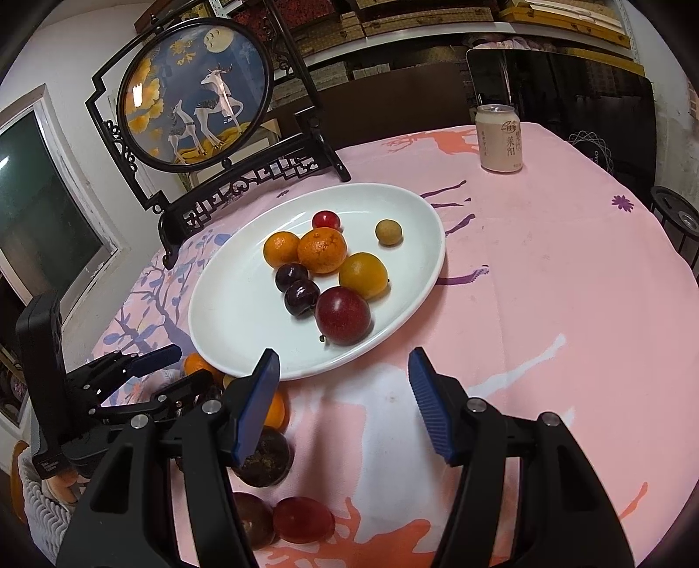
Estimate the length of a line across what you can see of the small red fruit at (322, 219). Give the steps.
Physical size: about 3.0 cm
Opposite edges: (312, 218), (340, 221)
Size in pixels = sqrt((340 - 312)^2 + (221 - 218)^2) = 28 px
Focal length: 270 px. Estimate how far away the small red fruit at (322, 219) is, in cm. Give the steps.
Depth = focal length * physical size / size in pixels = 270 * 3.0 / 28 = 28.9 cm
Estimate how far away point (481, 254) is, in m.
0.211
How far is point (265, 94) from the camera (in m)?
0.366
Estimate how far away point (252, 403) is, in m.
0.084
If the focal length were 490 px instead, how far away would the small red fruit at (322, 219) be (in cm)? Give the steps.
Depth = focal length * physical size / size in pixels = 490 * 3.0 / 28 = 52.5 cm
